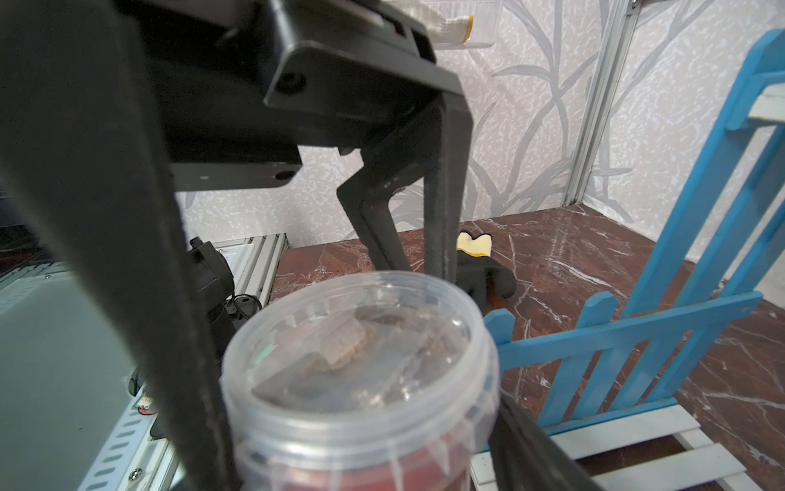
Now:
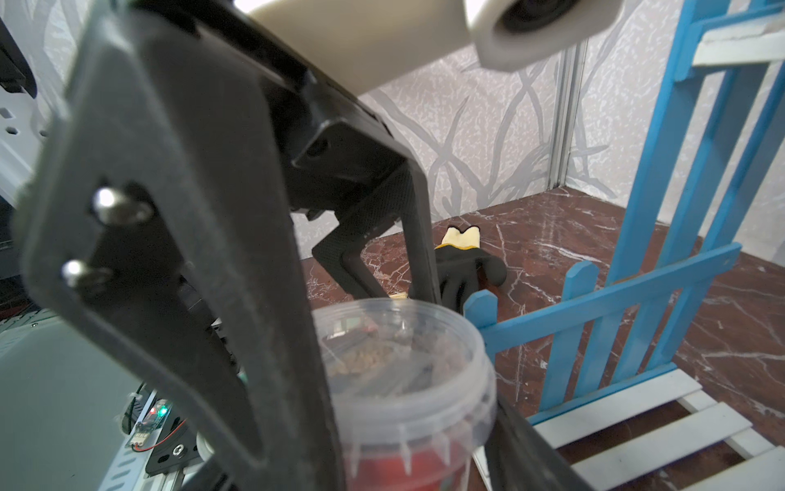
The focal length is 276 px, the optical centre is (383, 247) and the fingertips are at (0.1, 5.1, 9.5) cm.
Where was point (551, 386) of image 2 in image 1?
[552, 406]
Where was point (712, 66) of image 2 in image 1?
[767, 120]
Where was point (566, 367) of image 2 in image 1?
[569, 389]
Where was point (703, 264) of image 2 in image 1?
[722, 308]
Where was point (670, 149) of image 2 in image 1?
[710, 193]
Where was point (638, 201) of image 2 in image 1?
[669, 239]
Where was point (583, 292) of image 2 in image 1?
[599, 322]
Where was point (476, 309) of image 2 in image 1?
[493, 326]
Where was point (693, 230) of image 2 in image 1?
[718, 274]
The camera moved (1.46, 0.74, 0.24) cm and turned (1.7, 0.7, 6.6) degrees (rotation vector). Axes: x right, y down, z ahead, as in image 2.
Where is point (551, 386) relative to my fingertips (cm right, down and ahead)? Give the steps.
Match in image 1: (552, 406)
Lens distortion: small, but non-square pixels can throw off triangulation
Estimated depth ~ 23.3 cm
Right of the camera ~ 14.2 cm
Down from the camera ~ 11.0 cm
Offset = (right, down, depth) - fingertips = (14.2, 11.0, 23.3) - (0.1, 5.1, 9.5) = (14.1, 5.9, 13.8) cm
Would the fingertips close on that exact spot? no
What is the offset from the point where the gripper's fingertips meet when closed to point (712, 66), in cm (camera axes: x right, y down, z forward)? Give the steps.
Match in image 1: (767, 120)
Lens distortion: small
Corrected for the turn = (767, 120) rotated by (-1.7, -0.7, -6.6) degrees = (736, 90)
Disparity in x = 736 - 712 = 24 px
Pixels from centre = 736 - 383 = 353 px
Depth = (focal length * move right - pixels from centre * move ahead) / disparity = (276 * 1.46 - 353 * 0.24) / 24 = (402.96 - 84.72) / 24 = 318.24 / 24 = 13.3 cm
Right of the camera ~ 15.8 cm
Down from the camera ~ -8.2 cm
Offset = (right, down, depth) - fingertips = (15.8, -8.2, 13.3) - (0.1, 5.1, 9.5) = (15.7, -13.3, 3.8) cm
Would the fingertips close on that exact spot? no
